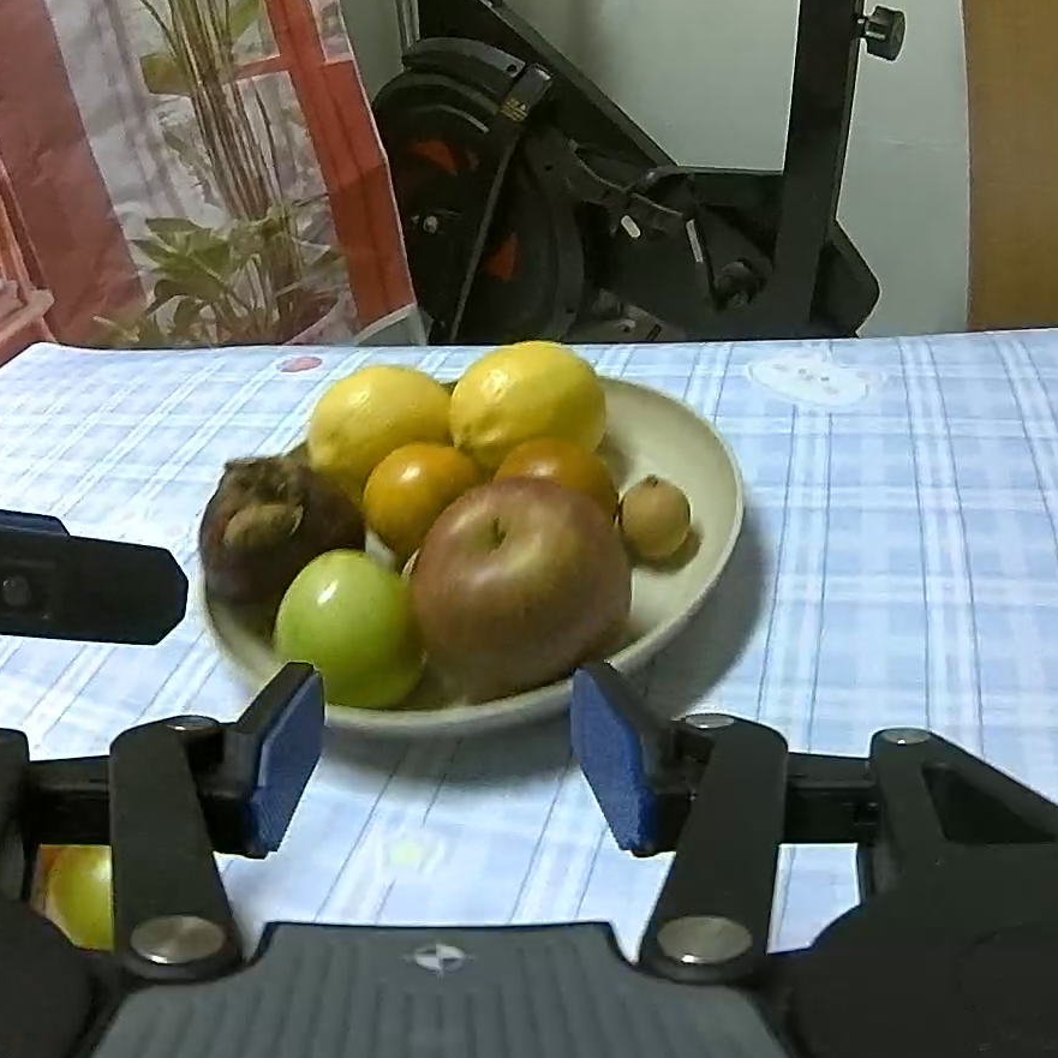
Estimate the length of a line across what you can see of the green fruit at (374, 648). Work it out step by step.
True size ~ 4.8 cm
Edge pixels: (298, 574), (416, 689)
Size in pixels = sqrt((416 - 298)**2 + (689 - 574)**2) = 165 px
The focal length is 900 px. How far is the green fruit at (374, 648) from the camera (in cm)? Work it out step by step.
Distance from the camera = focal length * true size / size in pixels = 900 * 4.8 / 165 = 26.2 cm
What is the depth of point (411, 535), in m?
0.30
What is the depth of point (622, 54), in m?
1.25
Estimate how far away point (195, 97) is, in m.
1.00
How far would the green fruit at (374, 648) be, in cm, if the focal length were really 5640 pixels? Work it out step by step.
Distance from the camera = focal length * true size / size in pixels = 5640 * 4.8 / 165 = 164.1 cm
